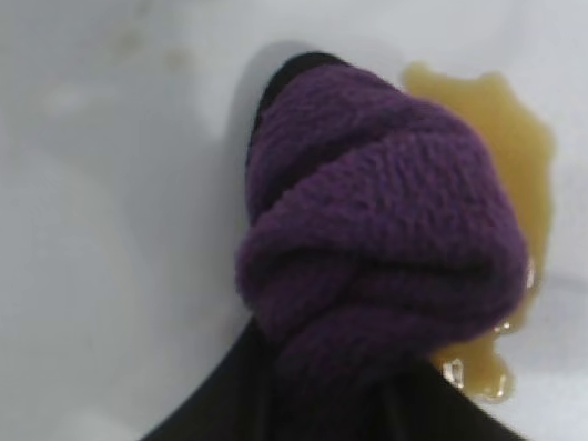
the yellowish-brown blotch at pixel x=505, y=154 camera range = 135 mm
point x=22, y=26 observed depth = 144 mm
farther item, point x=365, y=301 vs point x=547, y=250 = Point x=547, y=250
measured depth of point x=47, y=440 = 149 mm
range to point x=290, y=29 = 137 mm
